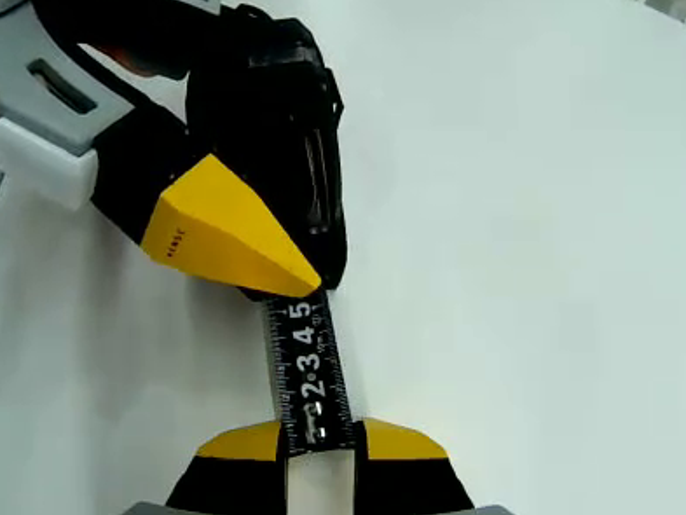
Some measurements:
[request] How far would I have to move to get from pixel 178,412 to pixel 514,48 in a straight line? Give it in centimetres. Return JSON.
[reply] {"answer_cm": 33.2}
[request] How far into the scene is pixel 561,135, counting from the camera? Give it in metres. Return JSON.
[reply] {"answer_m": 0.201}
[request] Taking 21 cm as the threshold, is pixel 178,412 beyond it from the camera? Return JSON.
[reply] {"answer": false}
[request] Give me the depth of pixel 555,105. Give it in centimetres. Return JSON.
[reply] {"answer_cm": 21.3}
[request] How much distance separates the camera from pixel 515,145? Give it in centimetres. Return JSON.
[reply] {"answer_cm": 19.5}
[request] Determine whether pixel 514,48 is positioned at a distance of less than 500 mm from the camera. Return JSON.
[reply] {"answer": true}
